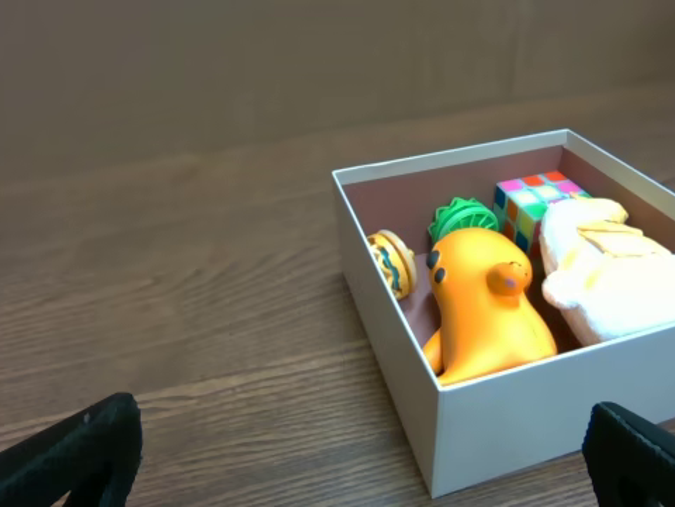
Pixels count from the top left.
Q: Tell me the distance between the camera and the container located at x=575, y=395. (in inches) No need to be exact.
A: Approximately 8 inches.
Q: What depth would a depth sensor at the camera report for the orange toy located at x=485, y=304? (in inches) No need to be exact.
A: Roughly 10 inches.
Q: Please report the distance between the lens and the spot at pixel x=277, y=406. (in inches) No need to be exact.
A: 11 inches or so.
Q: how far apart the spot at pixel x=356, y=272 and the spot at pixel x=33, y=64
(in inches) No need to be exact.
A: That's roughly 17 inches.
Q: depth of the spot at pixel x=93, y=327
(in inches) No need to be exact.
A: I'd say 14 inches.
Q: How far into the scene is the spot at pixel x=356, y=272, counting from the camera? (in inches) No need to be exact.
A: Roughly 12 inches.
Q: Check if the spot at pixel x=220, y=128 is closer to camera than the spot at pixel x=201, y=288. Yes or no?
A: no
Q: the depth at the spot at pixel x=539, y=368? (in inches) No need to be exact.
A: Somewhere near 7 inches.
